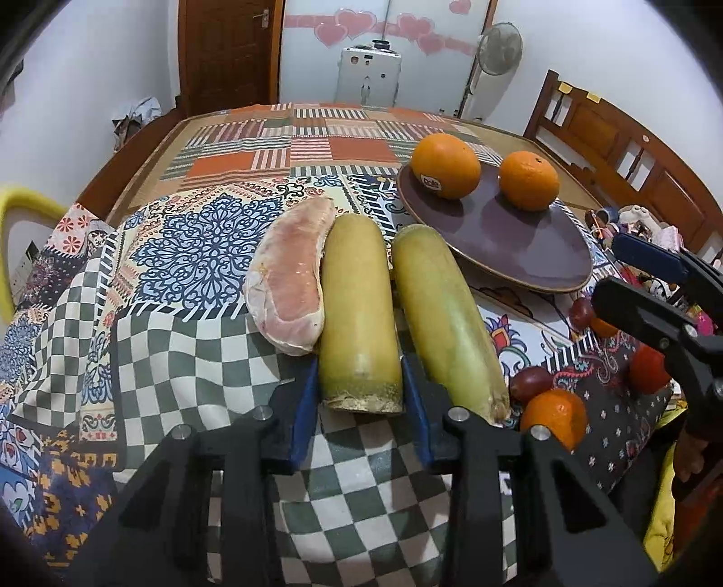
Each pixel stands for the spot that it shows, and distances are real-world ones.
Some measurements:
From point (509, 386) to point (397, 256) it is 96 millimeters.
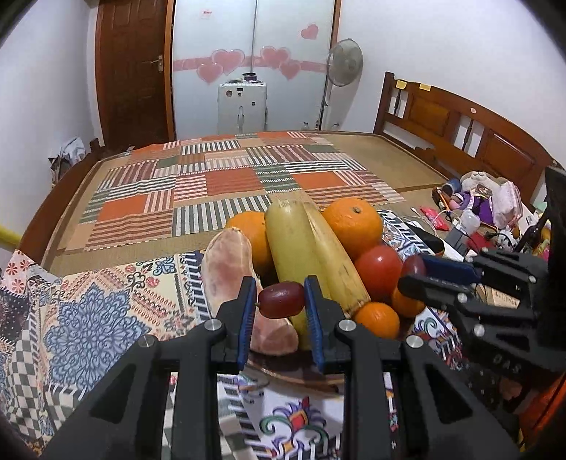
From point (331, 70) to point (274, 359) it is 1778 millimeters.
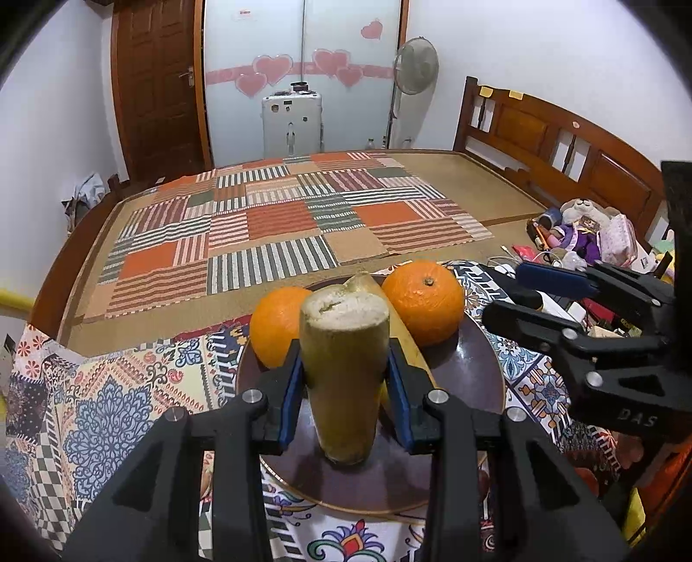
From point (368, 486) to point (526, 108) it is 1509 millimeters.
